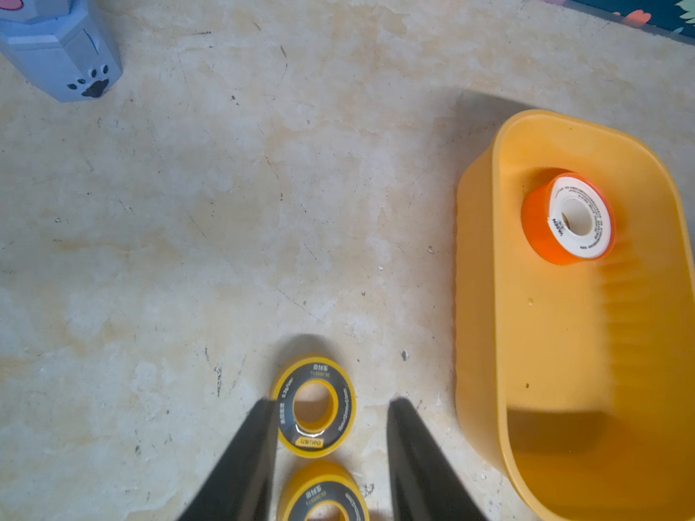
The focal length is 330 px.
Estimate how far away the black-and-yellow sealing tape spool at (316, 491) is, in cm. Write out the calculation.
Real size ≈ 4.5 cm
Endpoints: (284, 491), (358, 491)
Size in the image = 358 - 284 = 74 px
Depth = focal length * real size / size in the image = 330 * 4.5 / 74 = 20.1 cm
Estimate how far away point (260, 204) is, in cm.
24.6
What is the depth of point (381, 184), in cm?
27.2
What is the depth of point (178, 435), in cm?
20.1
